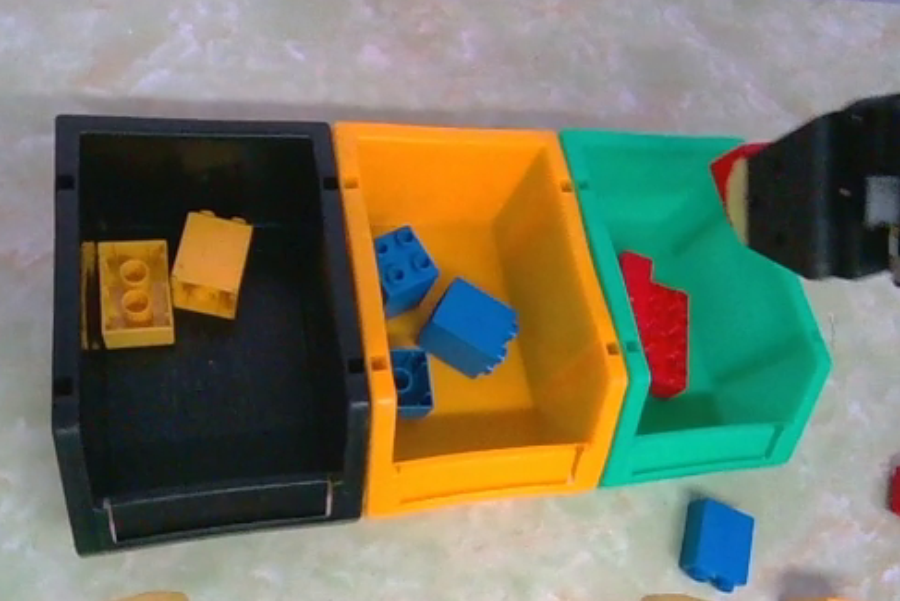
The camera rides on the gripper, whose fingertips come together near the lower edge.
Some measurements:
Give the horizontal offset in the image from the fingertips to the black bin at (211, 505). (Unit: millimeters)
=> 85 millimetres to the left
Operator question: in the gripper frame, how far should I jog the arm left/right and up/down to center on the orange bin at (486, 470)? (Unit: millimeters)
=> 33 millimetres to the right, then 140 millimetres down
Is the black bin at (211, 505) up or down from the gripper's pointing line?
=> down
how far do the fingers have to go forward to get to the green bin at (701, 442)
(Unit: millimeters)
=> 240 millimetres
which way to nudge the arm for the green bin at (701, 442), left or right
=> right
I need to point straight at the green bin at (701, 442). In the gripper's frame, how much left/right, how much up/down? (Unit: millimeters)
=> 148 millimetres to the right, then 149 millimetres down
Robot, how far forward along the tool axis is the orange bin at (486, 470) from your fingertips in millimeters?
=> 203 millimetres
